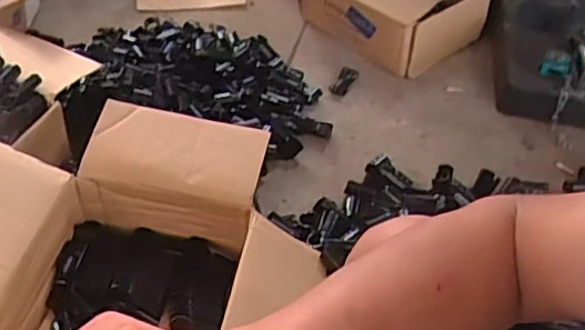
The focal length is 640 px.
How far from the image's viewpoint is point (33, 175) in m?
0.915

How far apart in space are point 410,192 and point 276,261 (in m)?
0.278

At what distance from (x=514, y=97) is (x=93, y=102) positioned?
0.880m

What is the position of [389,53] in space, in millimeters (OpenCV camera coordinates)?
(214, -247, 1429)

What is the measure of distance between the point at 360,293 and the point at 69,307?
0.623 meters

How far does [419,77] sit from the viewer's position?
145.6 centimetres

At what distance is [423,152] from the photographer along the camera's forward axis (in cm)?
123.9

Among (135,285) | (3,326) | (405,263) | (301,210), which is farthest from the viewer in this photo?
(301,210)

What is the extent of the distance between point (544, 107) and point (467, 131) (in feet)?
0.664

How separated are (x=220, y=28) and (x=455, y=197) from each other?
70.6 cm

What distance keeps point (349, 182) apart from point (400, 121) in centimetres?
25.6

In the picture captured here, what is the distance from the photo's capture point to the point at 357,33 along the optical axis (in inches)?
57.06

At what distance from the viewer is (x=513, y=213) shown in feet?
1.478

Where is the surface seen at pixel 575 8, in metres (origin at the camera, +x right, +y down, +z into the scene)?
(0.754, -0.417, 1.718)

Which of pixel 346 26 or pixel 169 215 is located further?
pixel 346 26

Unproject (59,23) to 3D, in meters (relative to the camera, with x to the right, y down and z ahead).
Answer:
(-0.560, -0.339, 1.537)

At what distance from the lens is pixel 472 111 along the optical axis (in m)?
1.389

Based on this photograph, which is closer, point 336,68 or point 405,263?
point 405,263

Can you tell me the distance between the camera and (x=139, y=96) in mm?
1161

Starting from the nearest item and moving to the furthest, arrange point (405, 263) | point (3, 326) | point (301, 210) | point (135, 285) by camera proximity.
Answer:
1. point (405, 263)
2. point (3, 326)
3. point (135, 285)
4. point (301, 210)

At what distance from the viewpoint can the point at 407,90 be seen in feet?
4.621

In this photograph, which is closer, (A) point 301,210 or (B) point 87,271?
(B) point 87,271

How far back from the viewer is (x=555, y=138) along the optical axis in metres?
1.373
